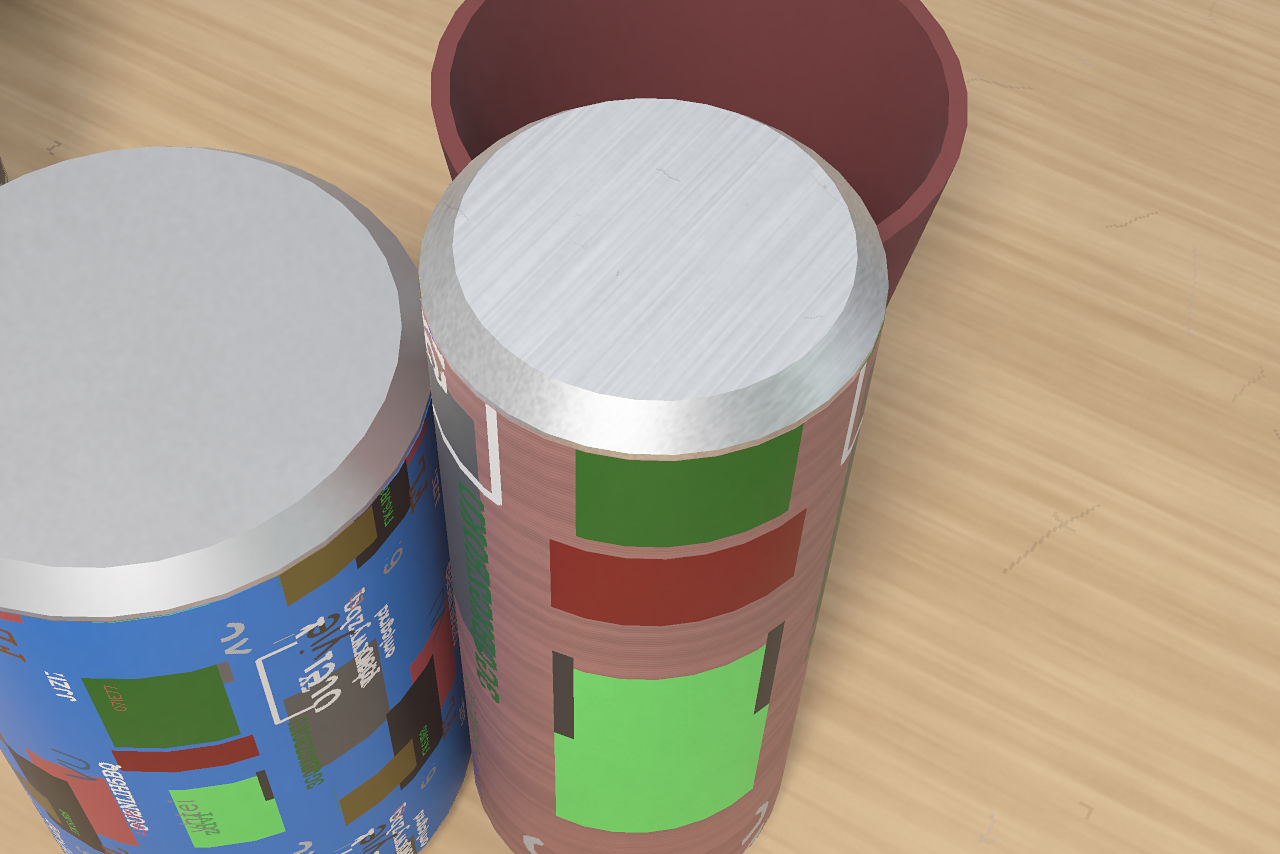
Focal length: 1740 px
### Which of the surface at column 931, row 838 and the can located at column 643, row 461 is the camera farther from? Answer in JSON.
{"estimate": "surface at column 931, row 838"}

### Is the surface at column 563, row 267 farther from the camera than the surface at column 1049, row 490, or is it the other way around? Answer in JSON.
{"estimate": "surface at column 1049, row 490"}

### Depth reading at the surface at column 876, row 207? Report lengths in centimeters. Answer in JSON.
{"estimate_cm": 31.2}

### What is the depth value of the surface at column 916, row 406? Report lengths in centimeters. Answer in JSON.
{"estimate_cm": 34.9}

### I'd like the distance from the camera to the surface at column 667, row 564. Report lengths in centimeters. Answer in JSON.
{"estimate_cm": 19.9}

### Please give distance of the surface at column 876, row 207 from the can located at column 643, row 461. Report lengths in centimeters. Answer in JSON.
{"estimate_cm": 14.3}

